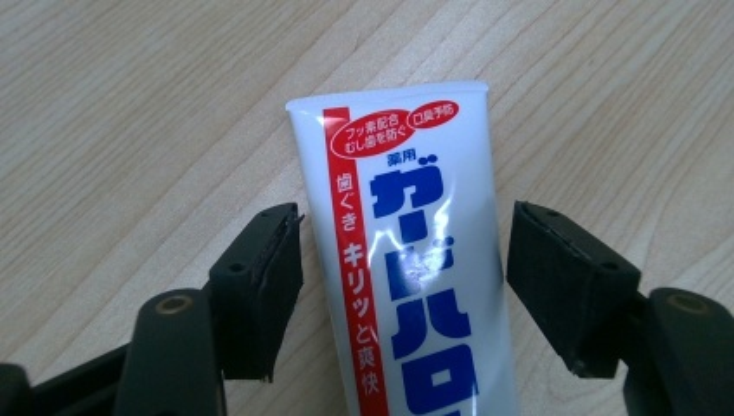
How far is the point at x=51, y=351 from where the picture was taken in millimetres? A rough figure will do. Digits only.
115

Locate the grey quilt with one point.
not in frame

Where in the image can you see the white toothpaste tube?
x=416, y=260

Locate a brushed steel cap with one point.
not in frame

